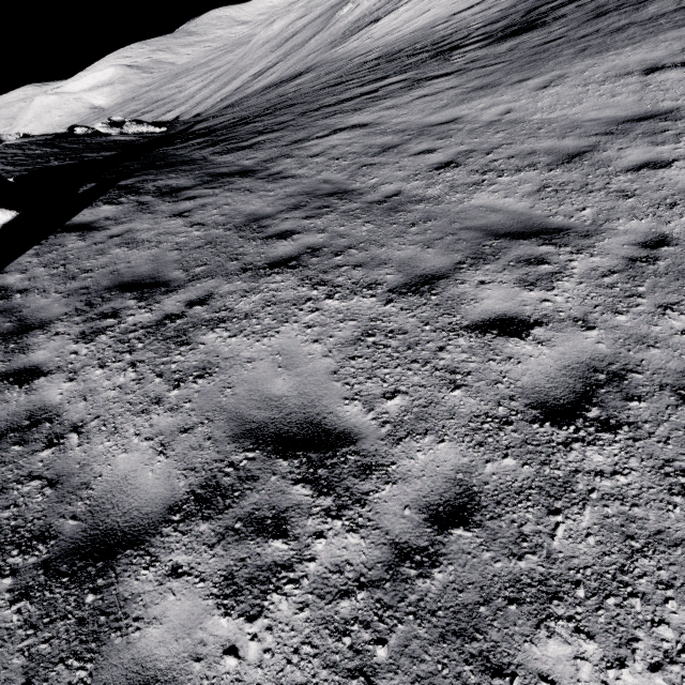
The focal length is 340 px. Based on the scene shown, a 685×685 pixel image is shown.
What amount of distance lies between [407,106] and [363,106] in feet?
7.49

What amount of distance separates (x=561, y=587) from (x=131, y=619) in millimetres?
2880

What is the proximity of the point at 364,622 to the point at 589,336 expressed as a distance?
3154 millimetres

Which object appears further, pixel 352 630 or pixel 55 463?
pixel 55 463

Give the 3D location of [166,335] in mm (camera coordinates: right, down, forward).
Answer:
(-2307, -91, 4488)

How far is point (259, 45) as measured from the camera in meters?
74.2

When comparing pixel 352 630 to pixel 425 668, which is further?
pixel 352 630

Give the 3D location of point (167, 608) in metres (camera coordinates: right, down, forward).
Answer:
(-1.23, 1.87, 2.41)

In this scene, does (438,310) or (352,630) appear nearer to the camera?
(352,630)

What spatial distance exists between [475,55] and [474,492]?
16.7m

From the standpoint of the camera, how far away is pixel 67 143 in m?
20.5

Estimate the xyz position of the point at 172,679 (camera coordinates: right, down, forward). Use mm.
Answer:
(-1065, 2113, 2150)

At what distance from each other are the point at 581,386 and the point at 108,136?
96.6 feet

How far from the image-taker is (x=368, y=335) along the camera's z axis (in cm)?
388

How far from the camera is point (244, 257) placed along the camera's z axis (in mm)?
5684

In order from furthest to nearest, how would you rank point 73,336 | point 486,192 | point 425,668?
point 486,192
point 73,336
point 425,668

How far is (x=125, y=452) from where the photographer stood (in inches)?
132

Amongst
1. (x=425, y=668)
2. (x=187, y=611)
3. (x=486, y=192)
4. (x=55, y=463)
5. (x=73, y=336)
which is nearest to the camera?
(x=425, y=668)

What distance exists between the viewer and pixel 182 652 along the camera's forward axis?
2.23 metres

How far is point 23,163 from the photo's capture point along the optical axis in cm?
1600

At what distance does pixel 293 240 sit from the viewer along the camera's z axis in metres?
5.87

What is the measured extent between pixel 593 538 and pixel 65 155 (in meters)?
23.4

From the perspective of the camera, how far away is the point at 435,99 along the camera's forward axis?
10.5 metres
